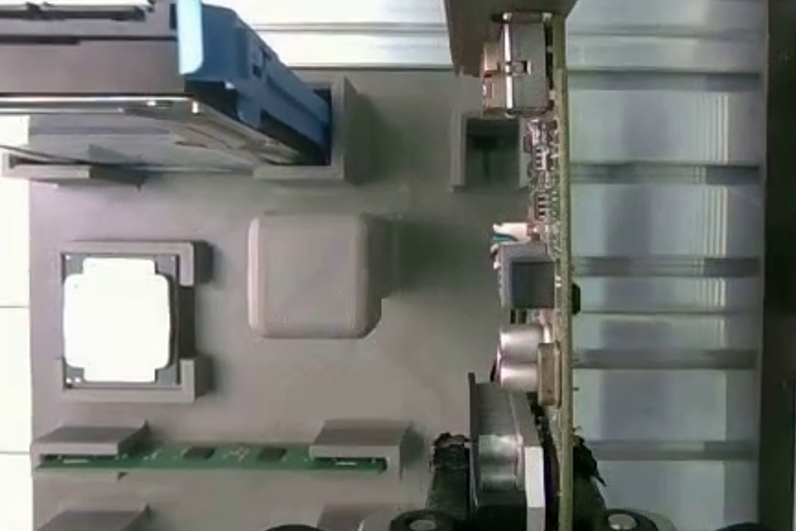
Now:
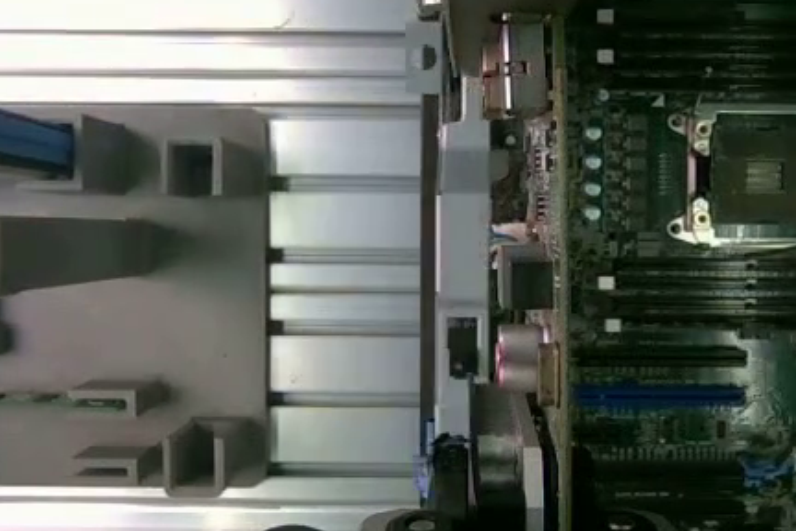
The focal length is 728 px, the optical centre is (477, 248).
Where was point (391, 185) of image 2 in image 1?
[708, 176]
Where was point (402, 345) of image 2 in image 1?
[720, 382]
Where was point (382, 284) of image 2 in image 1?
[695, 304]
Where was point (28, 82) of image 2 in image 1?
hidden
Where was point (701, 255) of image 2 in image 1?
out of view
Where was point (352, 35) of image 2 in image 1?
out of view
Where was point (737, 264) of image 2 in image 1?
out of view
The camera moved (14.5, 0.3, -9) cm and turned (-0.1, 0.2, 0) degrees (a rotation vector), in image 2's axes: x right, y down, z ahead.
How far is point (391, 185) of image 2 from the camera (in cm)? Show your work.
In image 1: (708, 176)
Lens distortion: small
Corrected for the turn = (708, 176) rotated by (0.1, -0.2, 0) degrees = (705, 175)
Disparity in x = 705 - 391 = 314 px
Pixels from centre = 705 - 477 = 228 px
Depth = (focal length × move right - pixels from centre × move ahead) / disparity = (728 × 14.5 - 228 × (-9)) / 314 = (10556 - (-2052)) / 314 = 12608 / 314 = 40.2 cm
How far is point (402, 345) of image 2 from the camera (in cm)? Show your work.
In image 1: (720, 382)
Lens distortion: small
Corrected for the turn = (720, 382) rotated by (0.1, -0.2, 0) degrees = (717, 381)
Disparity in x = 717 - 402 = 315 px
Pixels from centre = 717 - 477 = 240 px
Depth = (focal length × move right - pixels from centre × move ahead) / disparity = (728 × 14.5 - 240 × (-9)) / 315 = (10556 - (-2160)) / 315 = 12716 / 315 = 40.4 cm
